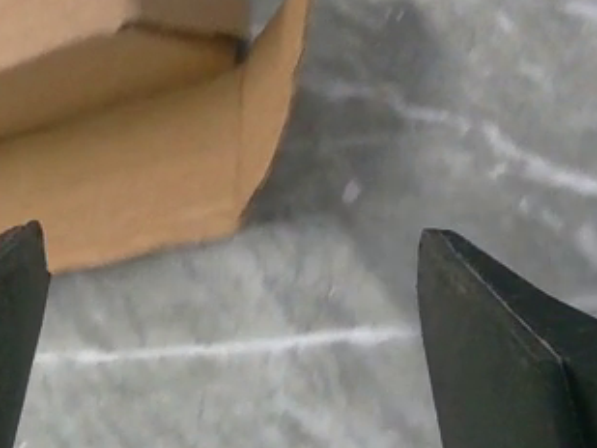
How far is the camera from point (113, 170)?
20.6cm

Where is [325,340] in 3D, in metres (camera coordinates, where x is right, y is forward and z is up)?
(0.006, 0.209, -0.028)

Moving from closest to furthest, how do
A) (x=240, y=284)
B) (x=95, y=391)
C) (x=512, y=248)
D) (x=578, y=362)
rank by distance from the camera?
1. (x=578, y=362)
2. (x=512, y=248)
3. (x=240, y=284)
4. (x=95, y=391)

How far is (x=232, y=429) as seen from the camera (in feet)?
0.724

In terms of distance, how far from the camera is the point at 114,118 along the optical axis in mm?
210

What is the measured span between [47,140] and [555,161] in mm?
126

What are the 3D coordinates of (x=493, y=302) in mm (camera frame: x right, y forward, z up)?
(24, 105, -9)

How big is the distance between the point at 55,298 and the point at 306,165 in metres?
0.085

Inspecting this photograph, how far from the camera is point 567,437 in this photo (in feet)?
0.259

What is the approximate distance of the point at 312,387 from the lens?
0.694ft

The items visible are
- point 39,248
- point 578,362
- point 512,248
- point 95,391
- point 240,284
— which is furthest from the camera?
point 95,391

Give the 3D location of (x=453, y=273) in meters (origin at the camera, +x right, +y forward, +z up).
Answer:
(0.022, 0.122, -0.007)

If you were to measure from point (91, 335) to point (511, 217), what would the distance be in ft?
0.387

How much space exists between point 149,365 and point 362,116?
0.292 ft

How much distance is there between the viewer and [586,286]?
0.608ft

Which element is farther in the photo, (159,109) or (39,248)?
(159,109)

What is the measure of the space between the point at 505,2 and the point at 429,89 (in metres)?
0.025

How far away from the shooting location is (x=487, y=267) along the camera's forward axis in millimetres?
123

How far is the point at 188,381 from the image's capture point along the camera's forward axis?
22.4 centimetres

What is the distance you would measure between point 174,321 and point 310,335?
0.038m

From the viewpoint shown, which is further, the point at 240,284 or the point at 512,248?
the point at 240,284

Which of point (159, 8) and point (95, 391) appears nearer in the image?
point (159, 8)

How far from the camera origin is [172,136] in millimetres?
202
